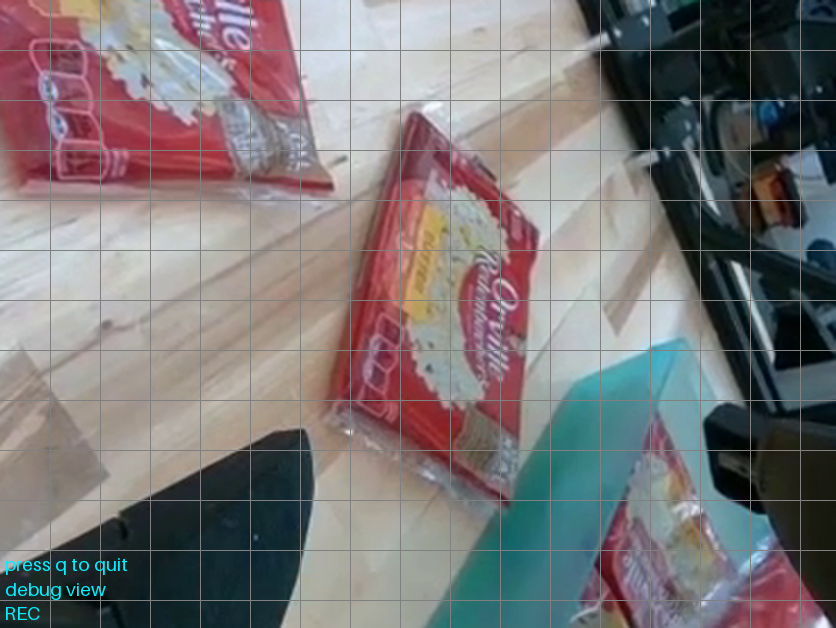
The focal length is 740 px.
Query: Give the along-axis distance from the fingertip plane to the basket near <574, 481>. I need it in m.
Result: 0.201 m or so.
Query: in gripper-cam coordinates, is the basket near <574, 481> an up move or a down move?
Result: I'd say down.
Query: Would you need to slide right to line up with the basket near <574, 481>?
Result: yes
